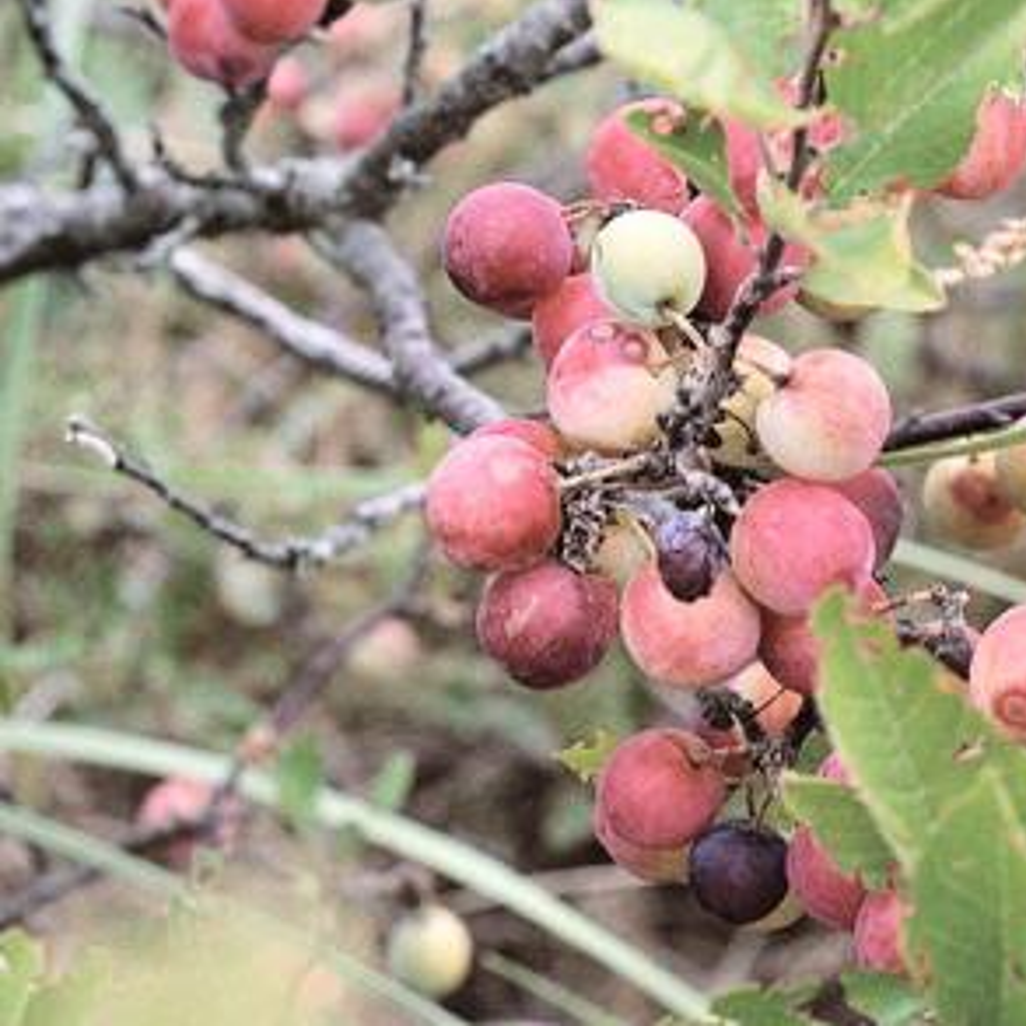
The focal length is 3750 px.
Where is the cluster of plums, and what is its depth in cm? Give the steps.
Position in the image: (646, 537)
Opposite edges: (653, 103), (709, 908)
Size in pixels = sqrt((709 - 653)^2 + (908 - 103)^2) = 807 px
Physical size ≈ 11.0 cm
Depth = focal length * physical size / size in pixels = 3750 * 11.0 / 807 = 51.1 cm
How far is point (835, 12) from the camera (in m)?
0.44
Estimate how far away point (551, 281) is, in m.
0.54
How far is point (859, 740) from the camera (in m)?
0.43
